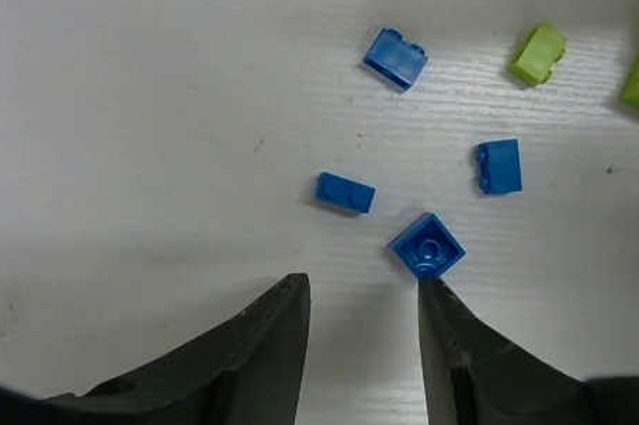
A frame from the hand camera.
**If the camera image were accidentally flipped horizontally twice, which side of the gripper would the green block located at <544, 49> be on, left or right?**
right

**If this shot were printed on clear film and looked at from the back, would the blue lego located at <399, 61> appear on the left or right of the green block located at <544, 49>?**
right

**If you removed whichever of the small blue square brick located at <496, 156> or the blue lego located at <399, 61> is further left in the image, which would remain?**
the small blue square brick

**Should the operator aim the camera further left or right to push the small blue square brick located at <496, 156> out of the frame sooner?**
left

